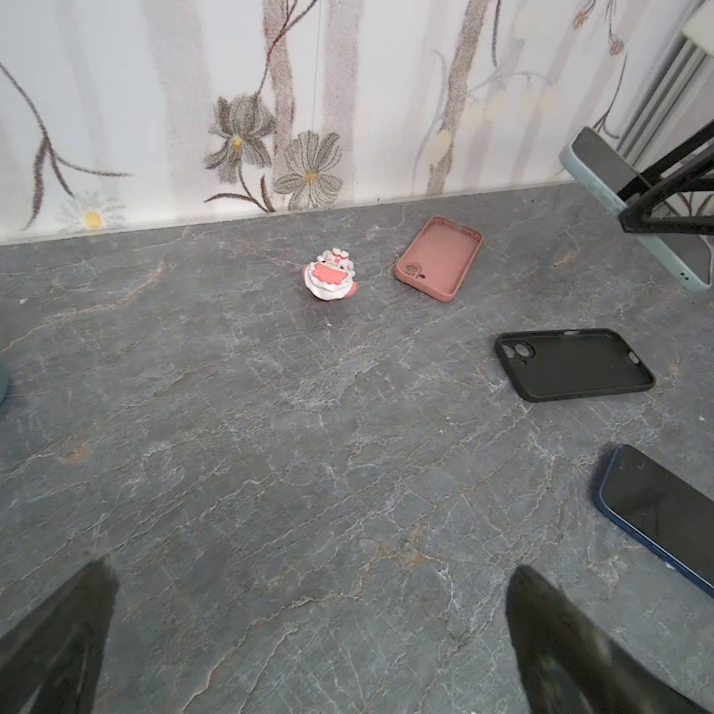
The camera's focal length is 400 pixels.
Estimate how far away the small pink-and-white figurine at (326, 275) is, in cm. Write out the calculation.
Physical span ~ 5.3 cm
Edge pixels: (304, 281), (353, 269)
Span in pixels = sqrt((353 - 304)**2 + (281 - 269)**2) = 50 px
Depth = focal length * physical span / span in pixels = 400 * 5.3 / 50 = 42.4 cm
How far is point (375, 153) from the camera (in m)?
0.57
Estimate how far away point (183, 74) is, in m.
0.43
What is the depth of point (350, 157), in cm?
56.1
